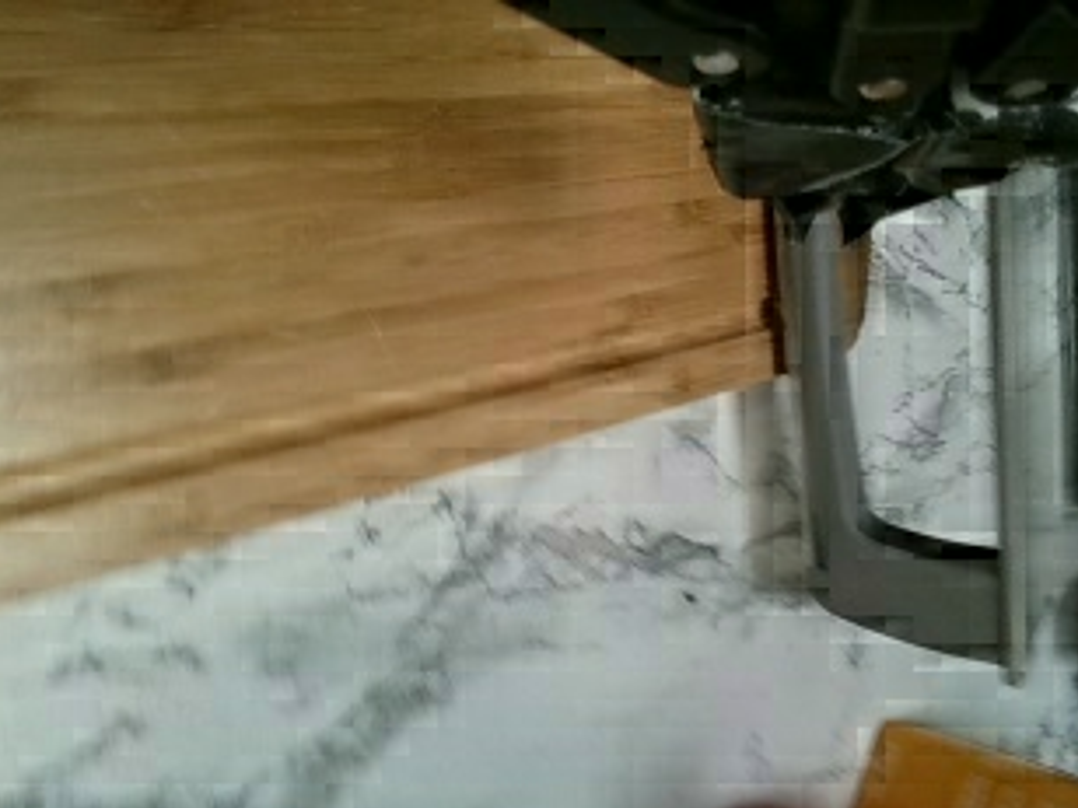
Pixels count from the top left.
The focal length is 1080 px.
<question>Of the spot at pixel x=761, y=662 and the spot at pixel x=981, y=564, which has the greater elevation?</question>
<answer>the spot at pixel x=981, y=564</answer>
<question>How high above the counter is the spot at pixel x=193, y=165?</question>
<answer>approximately 1.7 centimeters</answer>
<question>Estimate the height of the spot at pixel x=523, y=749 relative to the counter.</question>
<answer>approximately 0.0 centimeters</answer>
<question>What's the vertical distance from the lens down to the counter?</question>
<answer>approximately 24.0 centimeters</answer>
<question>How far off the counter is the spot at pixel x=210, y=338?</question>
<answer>approximately 1.7 centimeters</answer>
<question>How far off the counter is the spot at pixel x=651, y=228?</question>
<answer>approximately 1.8 centimeters</answer>
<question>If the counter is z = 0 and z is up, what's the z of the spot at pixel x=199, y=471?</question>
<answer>approximately 1.7 centimeters</answer>
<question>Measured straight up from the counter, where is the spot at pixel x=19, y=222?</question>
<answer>approximately 1.7 centimeters</answer>
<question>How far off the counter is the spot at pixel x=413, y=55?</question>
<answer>approximately 1.7 centimeters</answer>
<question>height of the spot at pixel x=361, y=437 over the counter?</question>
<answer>approximately 1.8 centimeters</answer>
